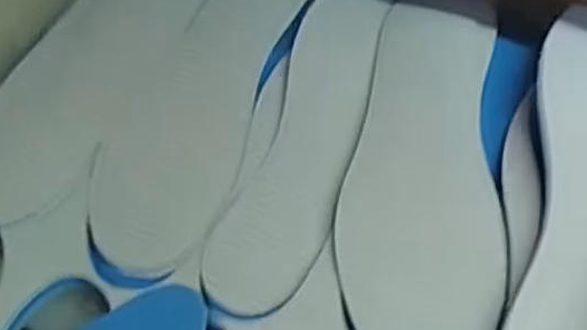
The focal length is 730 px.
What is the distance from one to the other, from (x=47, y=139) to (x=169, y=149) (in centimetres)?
8.0

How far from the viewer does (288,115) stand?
0.482m

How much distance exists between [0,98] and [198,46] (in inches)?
5.46

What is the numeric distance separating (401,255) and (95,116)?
217 millimetres

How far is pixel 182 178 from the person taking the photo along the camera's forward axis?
50.8 cm

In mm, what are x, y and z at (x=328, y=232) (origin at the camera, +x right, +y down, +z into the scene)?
(21, 41, 438)

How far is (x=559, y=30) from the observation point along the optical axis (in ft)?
1.492

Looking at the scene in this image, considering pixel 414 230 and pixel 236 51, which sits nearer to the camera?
pixel 414 230

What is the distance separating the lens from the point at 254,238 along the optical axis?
1.451ft

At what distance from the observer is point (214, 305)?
0.428 m

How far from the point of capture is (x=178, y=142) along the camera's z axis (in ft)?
1.676

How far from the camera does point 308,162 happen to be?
1.511 ft

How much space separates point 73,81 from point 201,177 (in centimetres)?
10.7

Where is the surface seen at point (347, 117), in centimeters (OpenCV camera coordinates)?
(3.5, -3.1, 47.6)

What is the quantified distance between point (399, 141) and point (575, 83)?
4.32 inches

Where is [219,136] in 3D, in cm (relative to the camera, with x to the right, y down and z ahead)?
(-5.3, -2.1, 53.0)

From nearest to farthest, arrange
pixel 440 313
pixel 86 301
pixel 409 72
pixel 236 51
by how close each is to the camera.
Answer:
pixel 440 313, pixel 86 301, pixel 409 72, pixel 236 51

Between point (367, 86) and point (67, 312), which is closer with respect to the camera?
point (67, 312)

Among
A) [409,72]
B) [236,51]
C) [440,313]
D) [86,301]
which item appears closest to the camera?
[440,313]

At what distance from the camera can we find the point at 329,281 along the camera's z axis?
41.7cm

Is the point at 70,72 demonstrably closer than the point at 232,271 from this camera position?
No

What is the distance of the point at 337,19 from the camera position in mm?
516

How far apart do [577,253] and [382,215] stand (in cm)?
11.1
